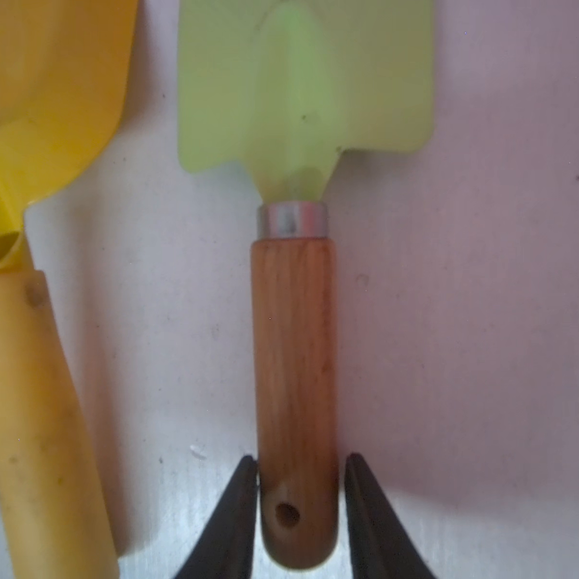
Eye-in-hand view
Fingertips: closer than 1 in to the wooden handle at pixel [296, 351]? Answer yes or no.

No

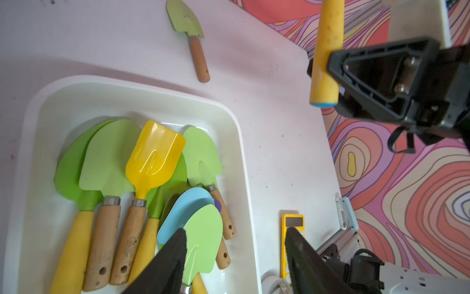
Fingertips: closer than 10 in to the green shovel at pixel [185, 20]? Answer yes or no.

No

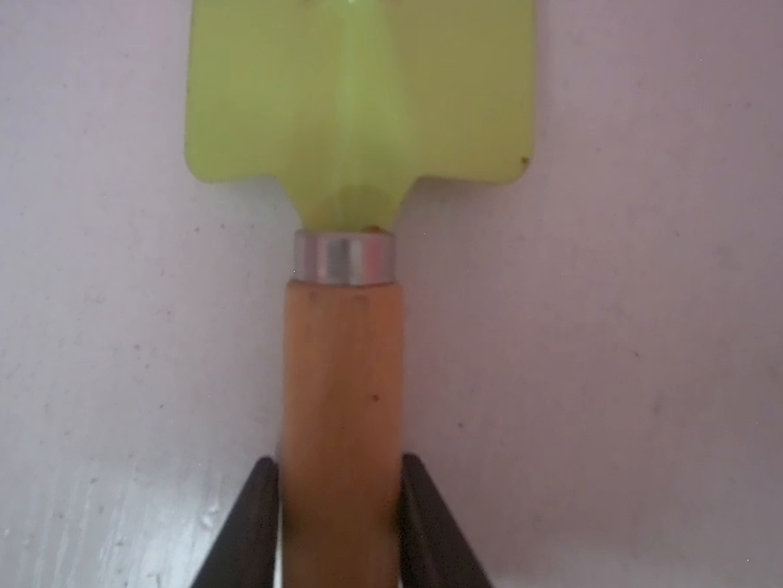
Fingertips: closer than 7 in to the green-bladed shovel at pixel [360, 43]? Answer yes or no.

Yes

